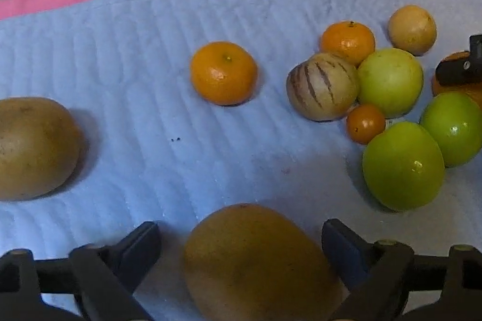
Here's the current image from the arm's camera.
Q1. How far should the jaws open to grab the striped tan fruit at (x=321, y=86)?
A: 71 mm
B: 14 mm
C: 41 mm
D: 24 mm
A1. C: 41 mm

